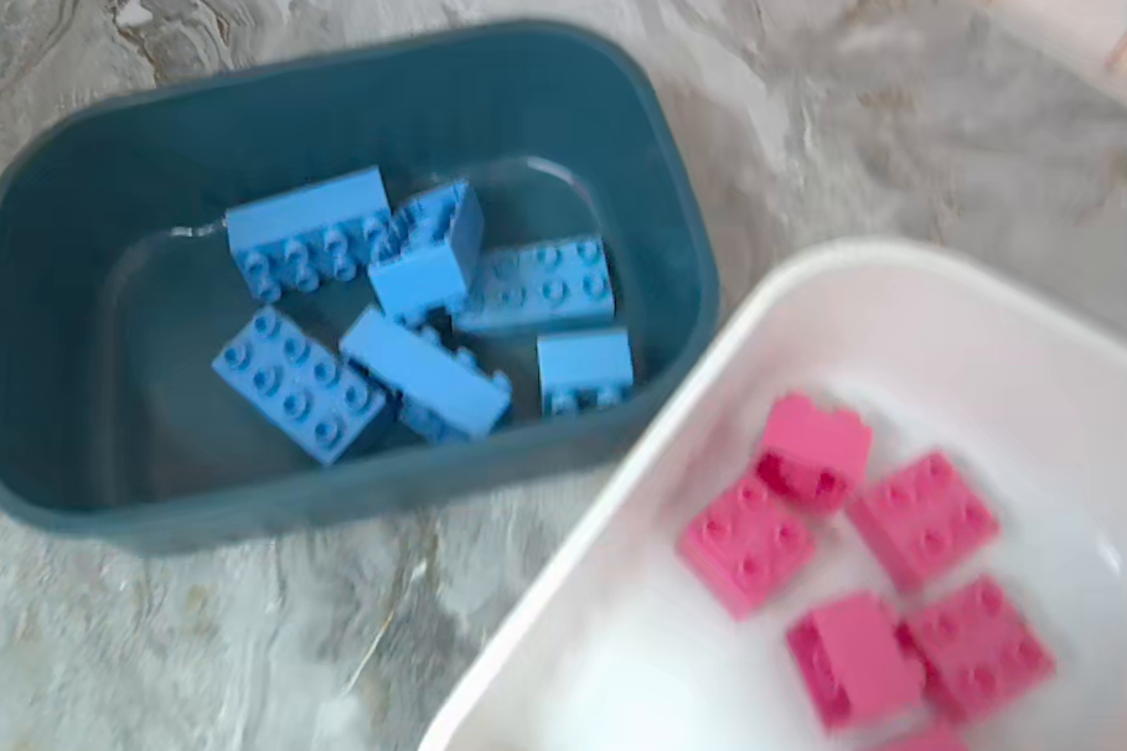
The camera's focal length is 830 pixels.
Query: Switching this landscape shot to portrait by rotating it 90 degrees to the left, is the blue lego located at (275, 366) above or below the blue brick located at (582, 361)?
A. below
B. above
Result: A.
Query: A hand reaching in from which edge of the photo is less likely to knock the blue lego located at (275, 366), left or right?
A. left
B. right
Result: B.
